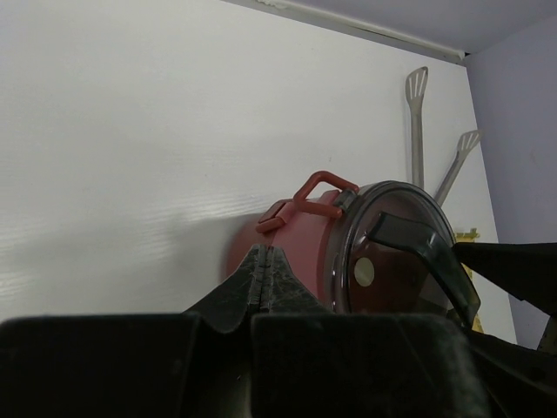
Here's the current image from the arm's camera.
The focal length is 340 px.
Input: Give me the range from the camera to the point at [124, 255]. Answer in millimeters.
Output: 301 millimeters
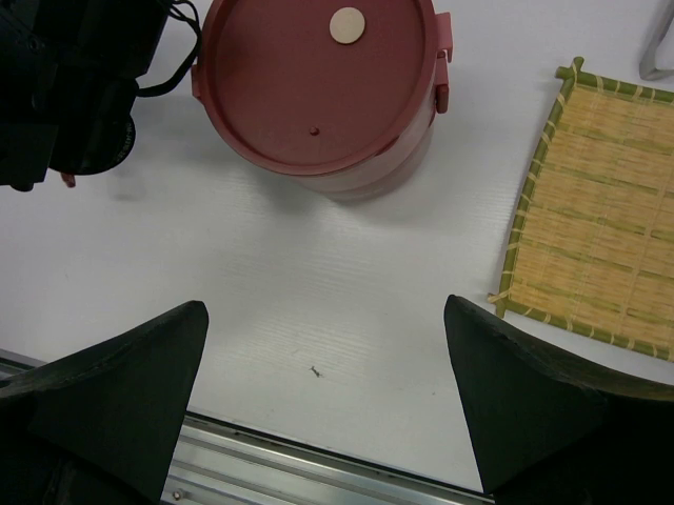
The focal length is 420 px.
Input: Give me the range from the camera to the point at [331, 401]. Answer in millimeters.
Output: 408 millimeters
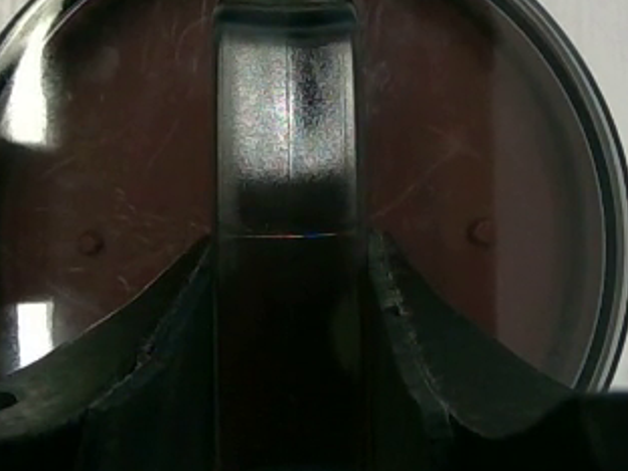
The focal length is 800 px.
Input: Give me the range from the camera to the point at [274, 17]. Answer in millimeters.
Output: 123 millimeters
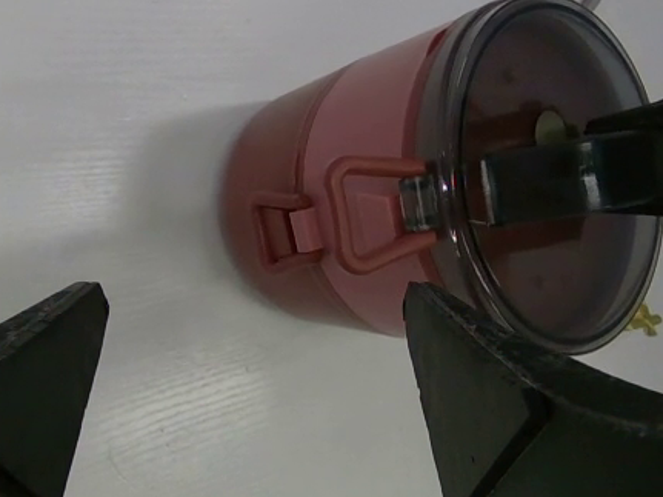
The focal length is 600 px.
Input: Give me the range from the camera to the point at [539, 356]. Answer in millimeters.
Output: 99 millimeters
